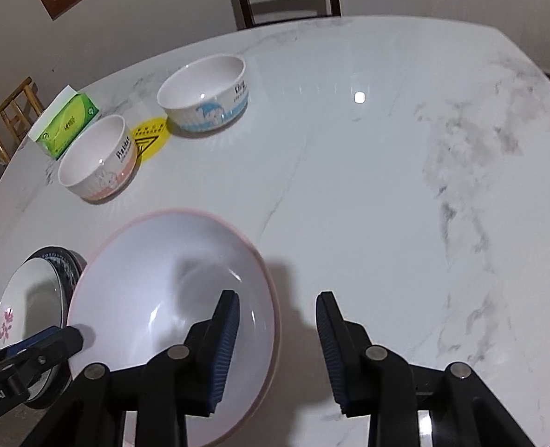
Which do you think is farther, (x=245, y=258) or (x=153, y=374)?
(x=245, y=258)

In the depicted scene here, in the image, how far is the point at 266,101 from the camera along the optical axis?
1.134 feet

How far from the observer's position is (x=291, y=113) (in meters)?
0.322

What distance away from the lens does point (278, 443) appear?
0.161m

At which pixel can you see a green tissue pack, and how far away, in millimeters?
(67, 122), 413 millimeters

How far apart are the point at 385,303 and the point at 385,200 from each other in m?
0.092

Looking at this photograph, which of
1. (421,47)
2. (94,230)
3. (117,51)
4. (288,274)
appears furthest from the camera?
(117,51)

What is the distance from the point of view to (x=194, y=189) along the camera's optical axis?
0.293 m

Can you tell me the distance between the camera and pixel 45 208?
0.359m

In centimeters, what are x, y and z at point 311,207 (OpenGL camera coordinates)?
(3.3, 1.4, -25.2)

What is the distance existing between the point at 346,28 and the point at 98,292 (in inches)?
21.55

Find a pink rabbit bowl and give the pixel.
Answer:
(98,160)

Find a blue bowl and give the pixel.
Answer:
(205, 96)

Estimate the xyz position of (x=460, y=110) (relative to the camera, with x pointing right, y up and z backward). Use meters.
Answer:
(0.227, 0.138, -0.275)

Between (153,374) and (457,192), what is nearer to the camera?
(153,374)

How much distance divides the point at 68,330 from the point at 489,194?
0.364 m

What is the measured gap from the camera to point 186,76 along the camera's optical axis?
33.1 centimetres

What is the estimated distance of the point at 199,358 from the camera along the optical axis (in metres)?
0.074

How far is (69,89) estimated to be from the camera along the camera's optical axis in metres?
0.412

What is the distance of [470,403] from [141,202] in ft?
1.094
